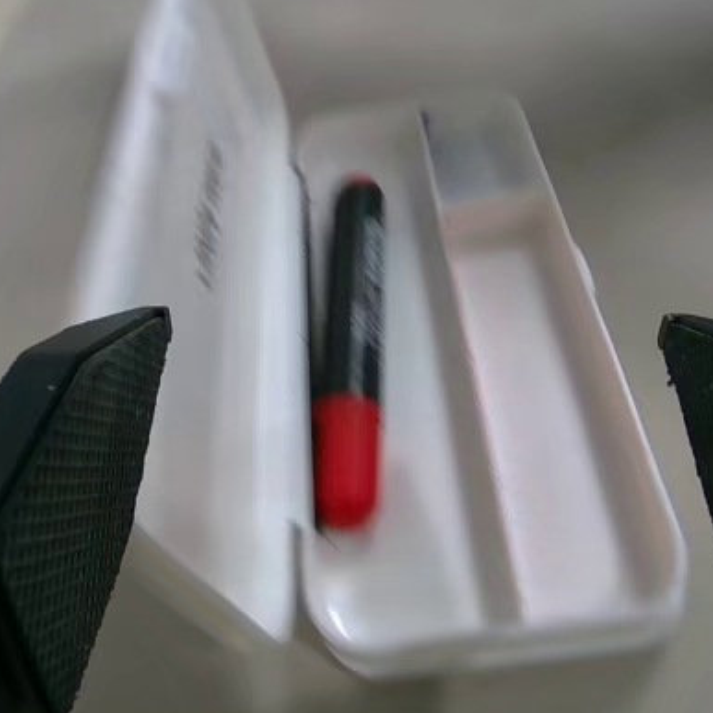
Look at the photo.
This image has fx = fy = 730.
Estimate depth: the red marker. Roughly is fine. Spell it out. seventeen centimetres
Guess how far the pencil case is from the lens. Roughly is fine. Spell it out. sixteen centimetres
